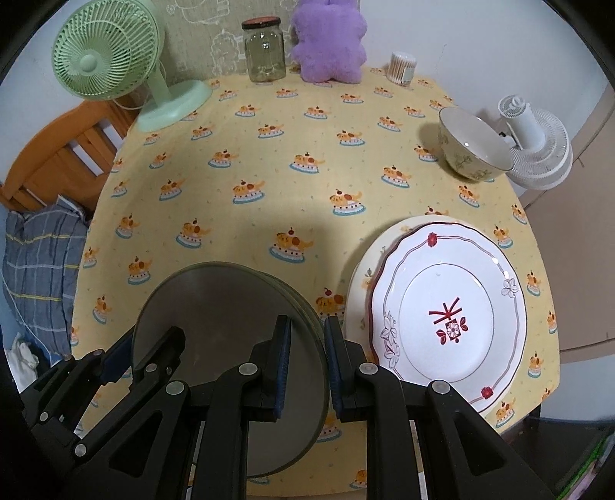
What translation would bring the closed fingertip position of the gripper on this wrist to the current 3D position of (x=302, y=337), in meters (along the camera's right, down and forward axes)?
(-0.003, -0.001, -0.018)

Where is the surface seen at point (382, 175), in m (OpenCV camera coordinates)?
(0.096, -0.112, 0.274)

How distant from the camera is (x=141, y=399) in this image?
0.072 m

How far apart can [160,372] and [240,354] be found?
58 millimetres

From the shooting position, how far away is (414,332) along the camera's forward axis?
0.608 ft

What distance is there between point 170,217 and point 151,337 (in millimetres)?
183

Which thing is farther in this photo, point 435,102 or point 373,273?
point 435,102

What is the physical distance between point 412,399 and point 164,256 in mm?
271

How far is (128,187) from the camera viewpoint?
10.98 inches

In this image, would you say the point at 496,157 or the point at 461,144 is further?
the point at 496,157

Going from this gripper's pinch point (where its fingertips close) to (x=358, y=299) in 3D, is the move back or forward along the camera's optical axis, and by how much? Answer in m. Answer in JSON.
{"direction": "forward", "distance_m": 0.052}

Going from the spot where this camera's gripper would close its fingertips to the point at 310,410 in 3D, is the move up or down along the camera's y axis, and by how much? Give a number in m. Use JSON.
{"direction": "down", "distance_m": 0.037}

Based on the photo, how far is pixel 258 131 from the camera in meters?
0.306

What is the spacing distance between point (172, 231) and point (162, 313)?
0.156m

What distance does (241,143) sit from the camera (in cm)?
29.8

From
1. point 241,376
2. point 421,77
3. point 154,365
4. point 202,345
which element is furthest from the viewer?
point 421,77

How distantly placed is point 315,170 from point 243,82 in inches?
11.96

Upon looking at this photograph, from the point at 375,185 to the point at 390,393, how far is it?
0.830ft

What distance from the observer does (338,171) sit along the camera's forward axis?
0.276m

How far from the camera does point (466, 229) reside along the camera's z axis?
19.0 cm

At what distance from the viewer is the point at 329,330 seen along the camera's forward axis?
0.104 meters

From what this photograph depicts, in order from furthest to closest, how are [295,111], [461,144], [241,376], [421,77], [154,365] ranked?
[421,77], [295,111], [461,144], [154,365], [241,376]

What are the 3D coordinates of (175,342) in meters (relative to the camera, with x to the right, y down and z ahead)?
(-0.082, 0.050, 0.128)

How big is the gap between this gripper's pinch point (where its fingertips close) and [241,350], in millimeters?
48

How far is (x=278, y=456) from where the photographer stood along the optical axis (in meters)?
0.092

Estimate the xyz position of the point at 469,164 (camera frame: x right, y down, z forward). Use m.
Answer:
(0.202, -0.123, 0.223)

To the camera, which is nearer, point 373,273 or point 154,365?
point 154,365
